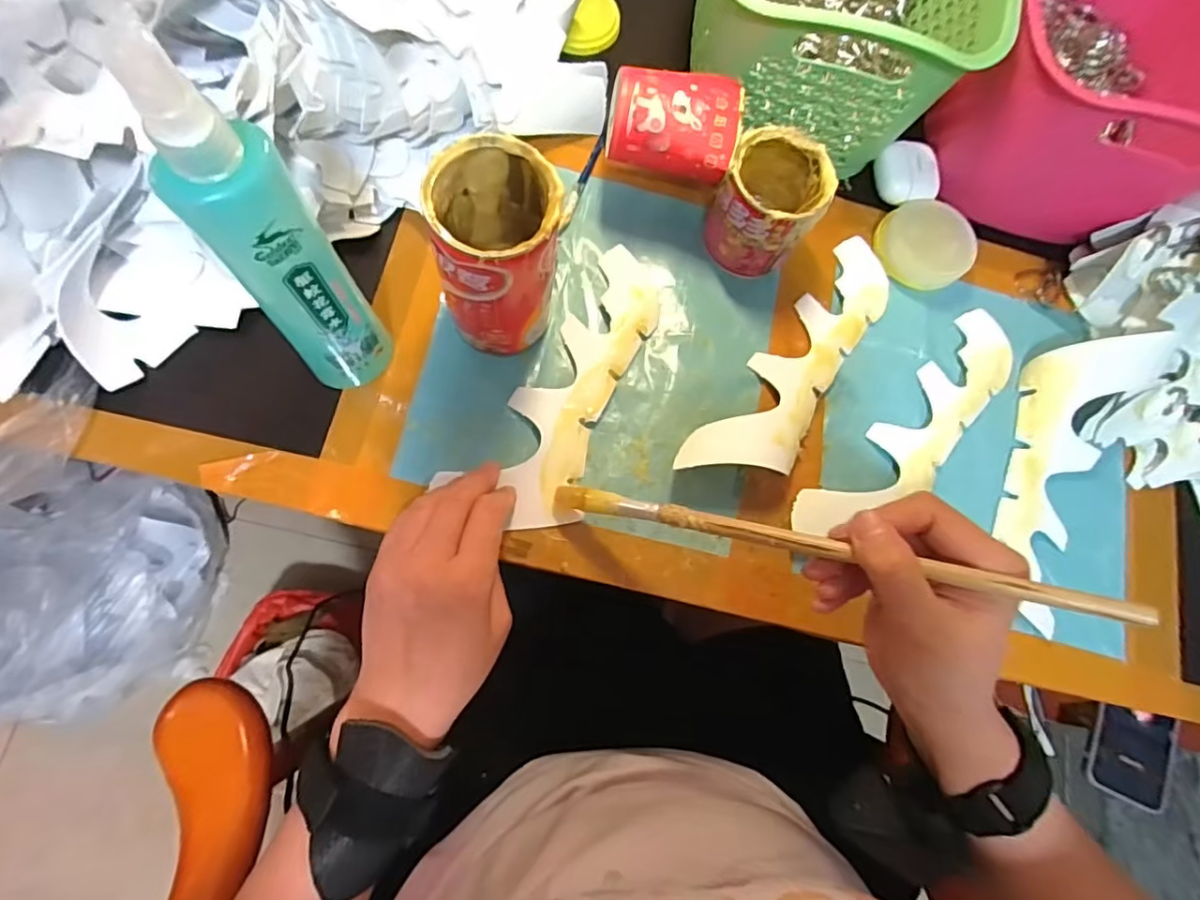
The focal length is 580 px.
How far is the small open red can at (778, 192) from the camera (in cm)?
39.2
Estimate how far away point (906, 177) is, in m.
0.434
